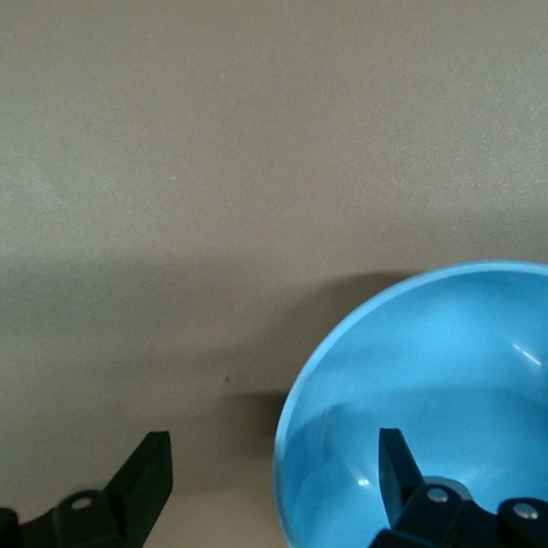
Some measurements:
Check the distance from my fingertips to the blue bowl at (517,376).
0.104 m

